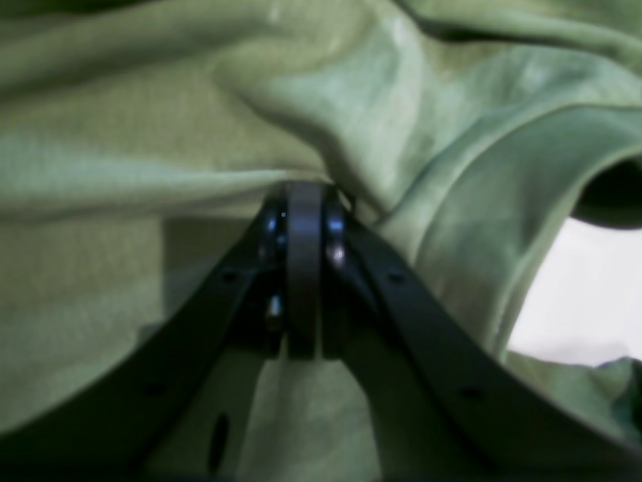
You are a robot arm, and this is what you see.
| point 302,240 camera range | 9 centimetres |
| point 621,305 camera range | 14 centimetres |
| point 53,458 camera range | 4 centimetres |
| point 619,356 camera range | 15 centimetres |
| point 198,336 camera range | 7 centimetres |
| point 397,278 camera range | 8 centimetres |
